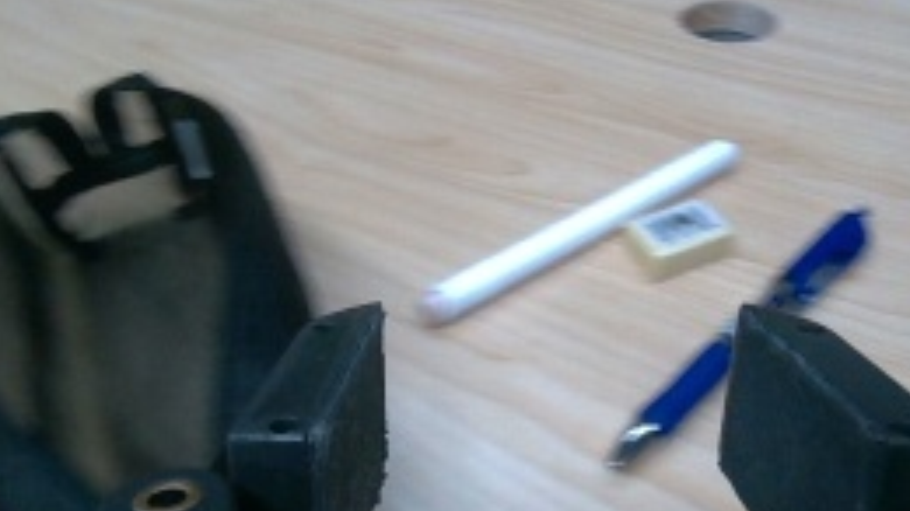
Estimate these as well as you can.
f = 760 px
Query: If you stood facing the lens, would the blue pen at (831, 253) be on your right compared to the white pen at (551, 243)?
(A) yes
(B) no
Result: B
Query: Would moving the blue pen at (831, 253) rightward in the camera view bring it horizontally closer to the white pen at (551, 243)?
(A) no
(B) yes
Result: A
